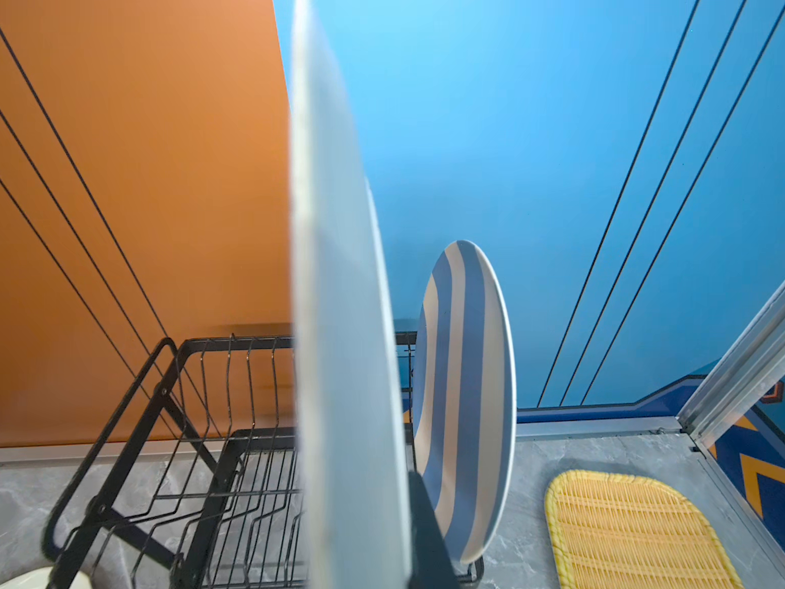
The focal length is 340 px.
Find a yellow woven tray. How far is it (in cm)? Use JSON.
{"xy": [639, 553], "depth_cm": 42.1}
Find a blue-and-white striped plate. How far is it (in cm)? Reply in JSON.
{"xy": [463, 411], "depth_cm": 22.5}
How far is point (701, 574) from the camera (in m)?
0.40
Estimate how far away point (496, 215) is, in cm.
35.9
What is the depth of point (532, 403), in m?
0.56
